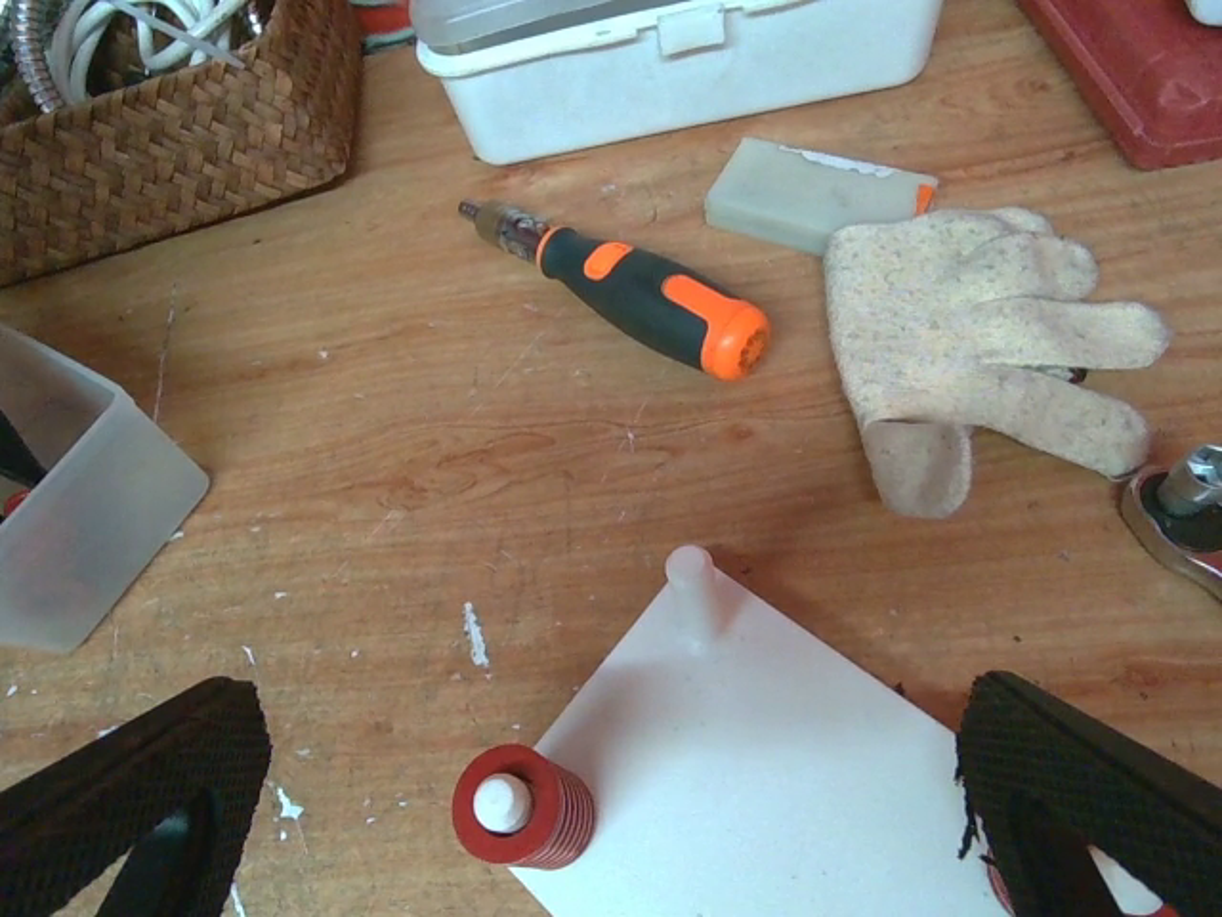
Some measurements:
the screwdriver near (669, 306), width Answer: 3.2 cm.
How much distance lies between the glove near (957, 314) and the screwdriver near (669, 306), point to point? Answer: 11.6 cm.
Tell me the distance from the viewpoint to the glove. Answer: 29.7 cm.
